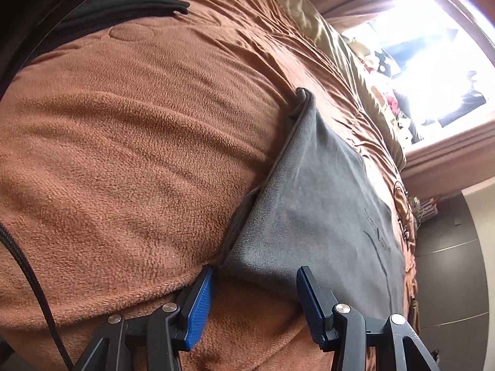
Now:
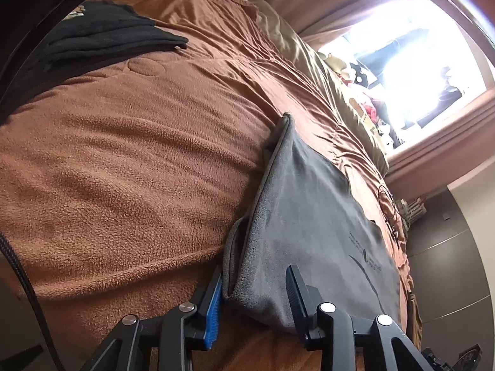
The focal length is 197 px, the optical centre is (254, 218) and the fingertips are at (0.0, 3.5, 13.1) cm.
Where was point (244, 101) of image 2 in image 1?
[251, 72]
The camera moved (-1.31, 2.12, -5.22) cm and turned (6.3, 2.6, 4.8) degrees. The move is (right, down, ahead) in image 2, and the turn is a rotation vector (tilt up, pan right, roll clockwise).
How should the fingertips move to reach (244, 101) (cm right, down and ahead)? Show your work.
Same point in image 1: (251, 72)
Lens distortion: too large to triangulate
Estimated depth ≈ 27.6 cm
Right of the camera ≈ -1.7 cm
Down from the camera ≈ -18.8 cm
From the fingertips = (right, down, depth) - fingertips = (-1.7, -18.8, 27.6) - (0.0, 3.5, 13.1) = (-1.7, -22.3, 14.5) cm
Between the fingers? no
